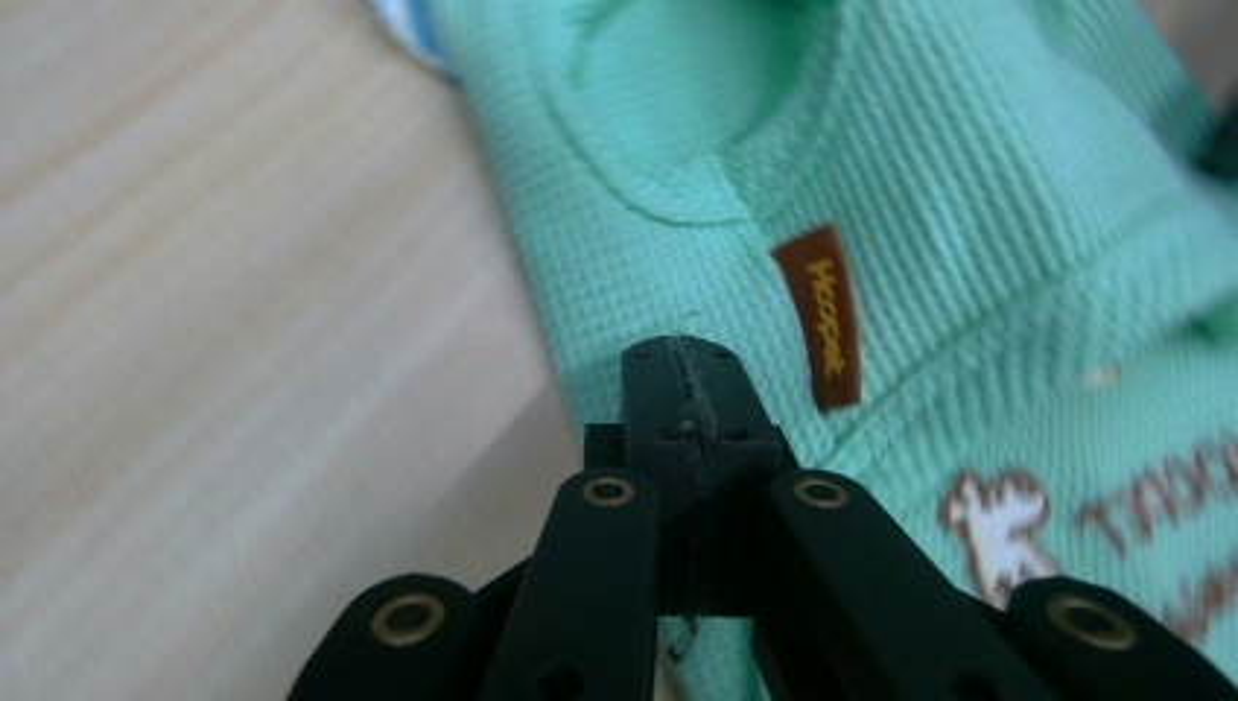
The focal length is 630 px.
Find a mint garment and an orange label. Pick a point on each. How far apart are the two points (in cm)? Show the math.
Mint garment: pixel (973, 129), depth ~ 11.5 cm
Orange label: pixel (810, 258), depth ~ 10.1 cm
Difference across the image ~ 4.3 cm
Depth difference = 11.5 - 10.1 = 1.4 cm
Straight-line distance = sqrt(difference across the image**2 + depth difference**2) = sqrt(4.3**2 + 1.4**2) = 4.5 cm
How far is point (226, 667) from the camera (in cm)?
9.9
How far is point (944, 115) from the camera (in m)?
0.116
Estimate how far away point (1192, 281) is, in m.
0.113
